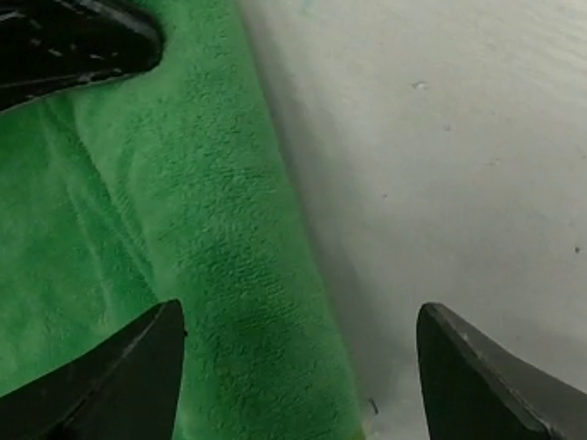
Not the pixel distance, the real one: how far is the point at (458, 319) from the green cloth near (232, 243) (centimetres)? No need to be exact. Estimated: 7 cm.
Not the pixel distance, the real one: how far is the point at (104, 210) from the point at (147, 214) (centimetres)? No need to be exact. Estimated: 2 cm.
Not the pixel distance, the real one: how far is the point at (226, 198) from the point at (128, 149) (centimetres)? No need to be exact. Estimated: 3 cm.
Not the pixel distance, the real one: how far is the point at (120, 45) from the point at (560, 45) (centimetres)? No need to be exact. Estimated: 11 cm.
Quick one: how much further out is the point at (128, 149) than the point at (458, 319) (centimetres)? No need to be exact. I'd say 6 cm.
I'm checking: the green cloth near (232, 243) further than 9.6 cm from the camera? (Y/N) Y.
If I'm looking through this camera, how far away is the point at (226, 198) (centimetres)? No need to be exact. I'd estimate 18 cm.
The point at (104, 210) — depth (centimetres)? No need to be exact. I'd say 20 cm.
